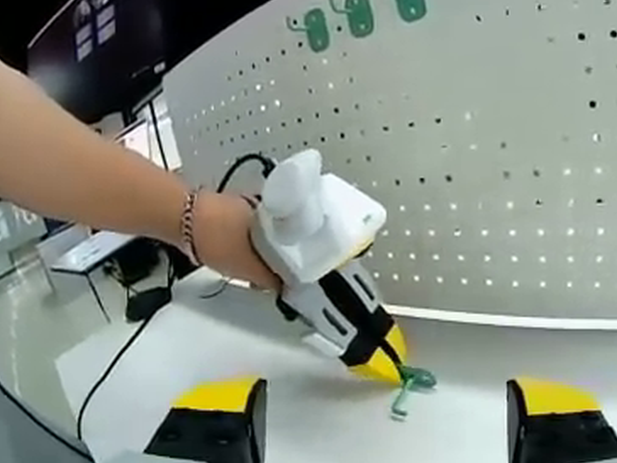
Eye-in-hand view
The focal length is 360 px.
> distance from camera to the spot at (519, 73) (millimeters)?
215
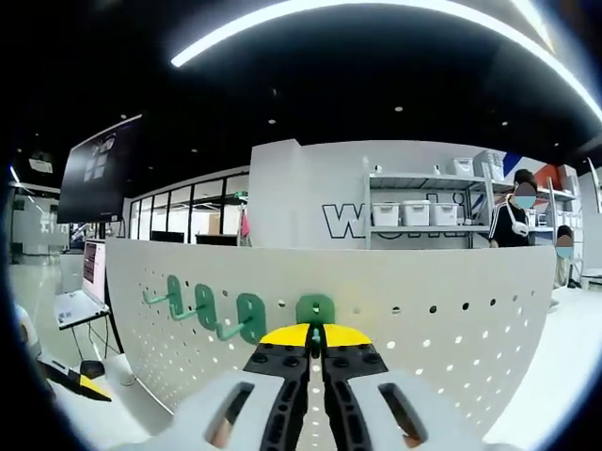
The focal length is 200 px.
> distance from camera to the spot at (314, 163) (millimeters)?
2761
